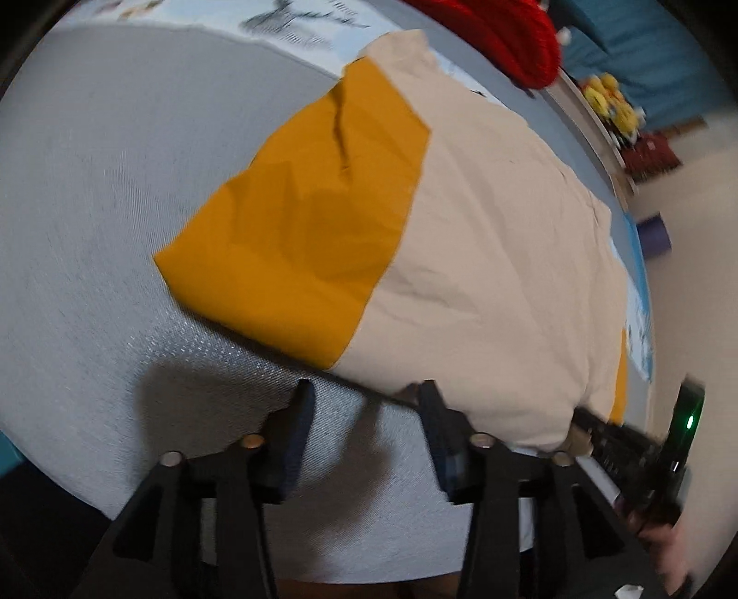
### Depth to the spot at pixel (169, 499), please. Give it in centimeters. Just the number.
4.8

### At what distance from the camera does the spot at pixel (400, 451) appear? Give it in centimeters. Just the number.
15.8

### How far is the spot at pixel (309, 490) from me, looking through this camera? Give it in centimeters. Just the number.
13.0

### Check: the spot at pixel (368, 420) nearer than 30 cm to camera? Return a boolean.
true

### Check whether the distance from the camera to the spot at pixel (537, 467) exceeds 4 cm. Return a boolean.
true

